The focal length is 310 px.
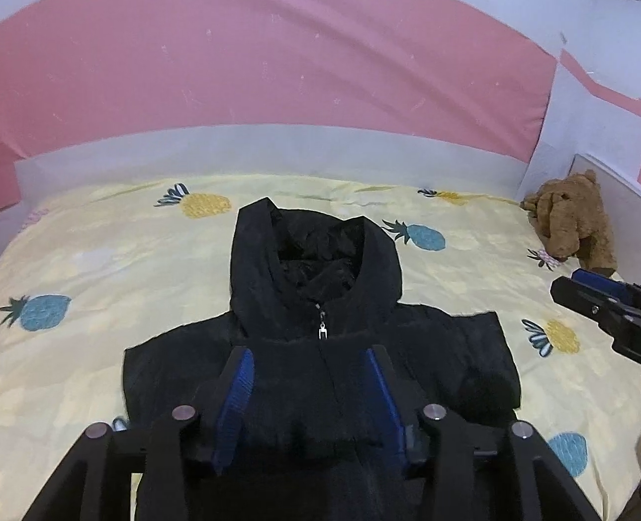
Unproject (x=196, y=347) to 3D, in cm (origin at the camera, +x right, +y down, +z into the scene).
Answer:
(-14.4, 10.0, 32.5)

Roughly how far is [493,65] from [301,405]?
3.263 ft

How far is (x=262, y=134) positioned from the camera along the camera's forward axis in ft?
2.272

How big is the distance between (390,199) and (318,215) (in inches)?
11.67

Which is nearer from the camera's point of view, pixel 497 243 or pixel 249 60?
pixel 249 60

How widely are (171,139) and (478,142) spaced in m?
0.886

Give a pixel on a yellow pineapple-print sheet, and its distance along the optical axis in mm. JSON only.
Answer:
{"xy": [115, 274], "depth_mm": 442}

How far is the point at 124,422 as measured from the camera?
26.3cm

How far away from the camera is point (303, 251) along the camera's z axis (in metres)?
0.541

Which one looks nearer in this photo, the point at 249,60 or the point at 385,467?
the point at 385,467

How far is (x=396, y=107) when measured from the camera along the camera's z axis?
0.721 meters

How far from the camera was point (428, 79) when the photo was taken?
68.4 centimetres

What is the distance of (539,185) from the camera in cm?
97.3

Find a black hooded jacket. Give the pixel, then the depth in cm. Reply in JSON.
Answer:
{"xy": [315, 325], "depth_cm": 39.3}

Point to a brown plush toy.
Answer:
(573, 225)

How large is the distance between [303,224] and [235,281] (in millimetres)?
196

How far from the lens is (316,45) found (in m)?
0.584

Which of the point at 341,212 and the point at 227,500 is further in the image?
the point at 341,212

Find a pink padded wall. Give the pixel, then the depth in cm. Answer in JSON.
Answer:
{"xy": [266, 50], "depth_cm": 56.9}

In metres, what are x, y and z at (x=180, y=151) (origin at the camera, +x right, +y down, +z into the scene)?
(-0.338, -0.269, 0.660)

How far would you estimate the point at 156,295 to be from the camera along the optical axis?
43.3 cm
